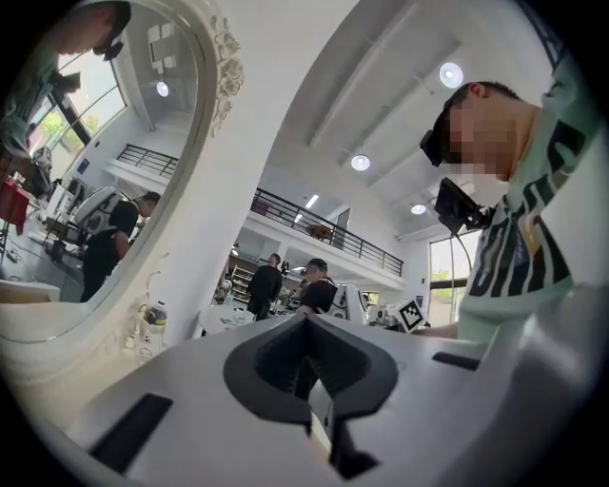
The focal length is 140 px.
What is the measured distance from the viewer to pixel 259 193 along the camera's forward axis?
4.208 m

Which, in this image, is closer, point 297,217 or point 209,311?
point 209,311

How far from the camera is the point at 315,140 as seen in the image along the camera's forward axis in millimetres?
4848

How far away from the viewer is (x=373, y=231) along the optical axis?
18.217ft

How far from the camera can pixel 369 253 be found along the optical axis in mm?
5152

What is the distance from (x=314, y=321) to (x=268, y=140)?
1.391 m

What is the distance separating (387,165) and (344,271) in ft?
13.829

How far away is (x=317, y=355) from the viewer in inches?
3.41

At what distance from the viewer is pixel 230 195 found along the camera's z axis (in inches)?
32.42

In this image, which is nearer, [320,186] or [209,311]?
[209,311]

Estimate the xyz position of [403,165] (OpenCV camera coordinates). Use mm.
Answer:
(3494, -2708, 4038)

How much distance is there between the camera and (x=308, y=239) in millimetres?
4210

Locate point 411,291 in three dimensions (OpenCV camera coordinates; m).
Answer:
(4.354, 1.916, 4.836)

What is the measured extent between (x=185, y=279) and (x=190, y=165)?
0.527 m

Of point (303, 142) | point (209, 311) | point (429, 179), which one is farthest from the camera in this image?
point (303, 142)

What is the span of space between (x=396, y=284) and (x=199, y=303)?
20.686 feet

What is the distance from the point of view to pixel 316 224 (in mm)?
4753

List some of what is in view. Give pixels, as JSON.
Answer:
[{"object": "oval mirror", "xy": [105, 162]}]
